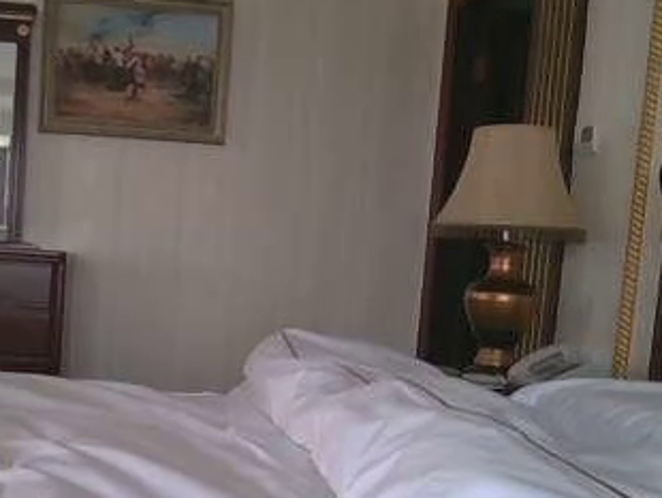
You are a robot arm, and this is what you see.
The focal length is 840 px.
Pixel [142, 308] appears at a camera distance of 11.7ft.
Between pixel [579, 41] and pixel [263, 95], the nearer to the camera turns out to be pixel [579, 41].
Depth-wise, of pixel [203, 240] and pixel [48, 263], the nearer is pixel [48, 263].
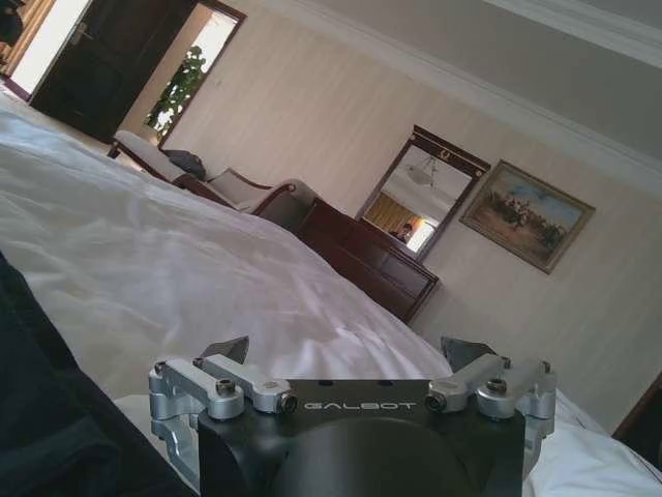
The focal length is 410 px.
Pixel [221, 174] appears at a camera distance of 13.2ft.
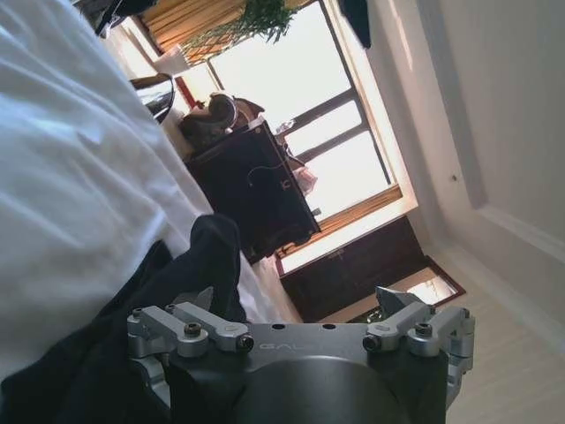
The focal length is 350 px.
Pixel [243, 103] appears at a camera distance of 12.4ft.
